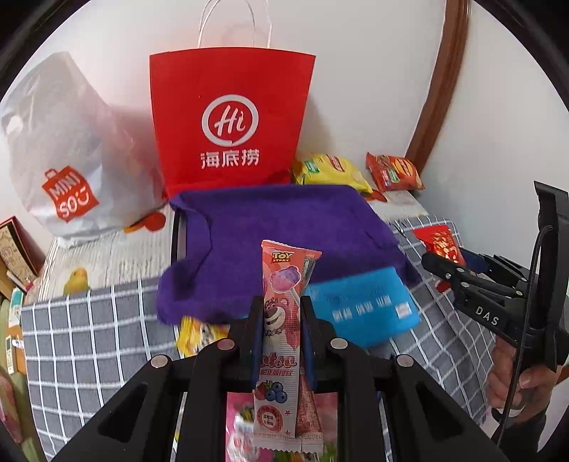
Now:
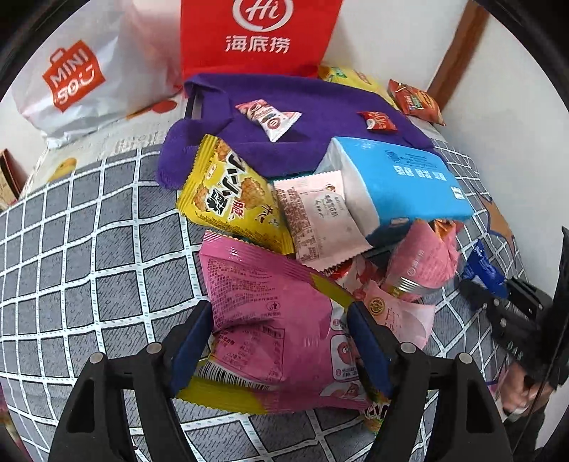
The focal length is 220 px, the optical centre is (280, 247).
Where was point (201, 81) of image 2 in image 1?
[182, 205]
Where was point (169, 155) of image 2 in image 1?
[163, 304]
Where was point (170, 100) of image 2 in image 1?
[160, 212]
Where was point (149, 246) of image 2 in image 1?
hidden
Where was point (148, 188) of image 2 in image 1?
[152, 322]
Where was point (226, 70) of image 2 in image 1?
[204, 186]
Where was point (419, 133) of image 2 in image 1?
[385, 229]
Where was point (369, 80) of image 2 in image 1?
[343, 164]
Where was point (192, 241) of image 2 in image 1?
hidden
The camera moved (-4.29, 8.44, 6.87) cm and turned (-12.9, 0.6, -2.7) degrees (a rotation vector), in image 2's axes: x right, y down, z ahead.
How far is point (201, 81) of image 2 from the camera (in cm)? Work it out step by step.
Match in image 1: (182, 205)
Lens distortion: too large to triangulate
Depth ≈ 22.0 cm
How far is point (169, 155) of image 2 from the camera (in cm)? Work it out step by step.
Match in image 1: (163, 304)
Lens distortion: too large to triangulate
Depth ≈ 15.3 cm
